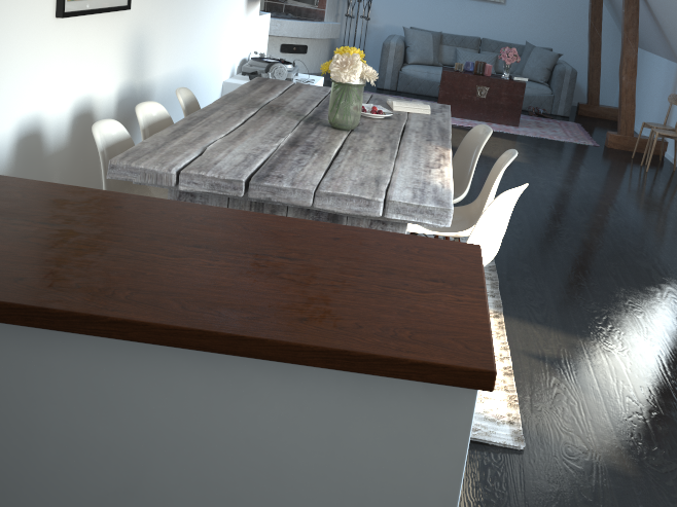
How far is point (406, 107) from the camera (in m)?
4.923
